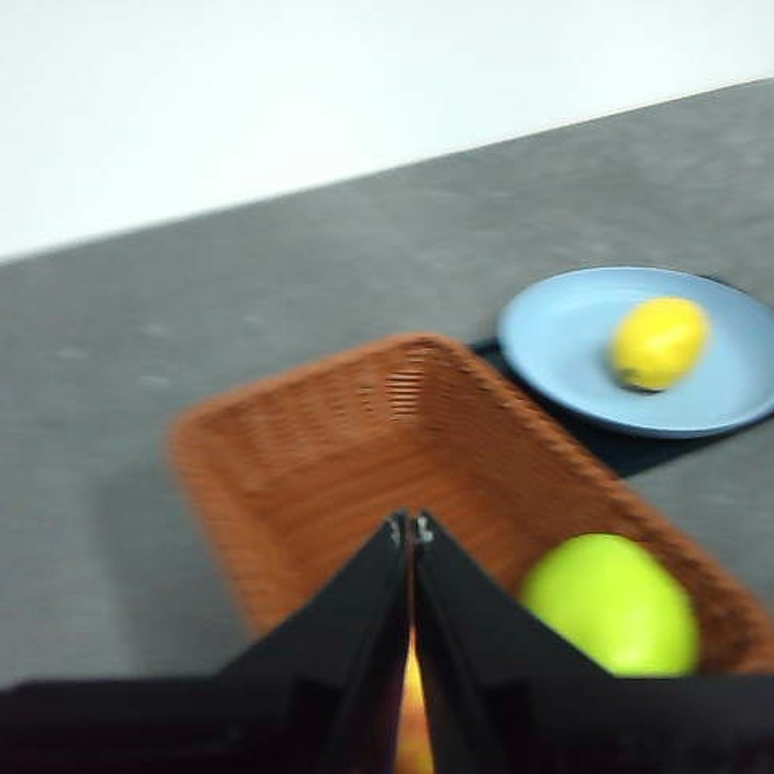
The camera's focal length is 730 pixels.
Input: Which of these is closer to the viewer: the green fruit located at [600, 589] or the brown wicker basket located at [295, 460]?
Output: The green fruit.
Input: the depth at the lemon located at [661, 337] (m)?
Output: 0.484 m.
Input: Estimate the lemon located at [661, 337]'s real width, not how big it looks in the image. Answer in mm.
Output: 74 mm.
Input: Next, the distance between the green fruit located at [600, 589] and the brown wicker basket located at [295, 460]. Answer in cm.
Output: 22.4 cm.
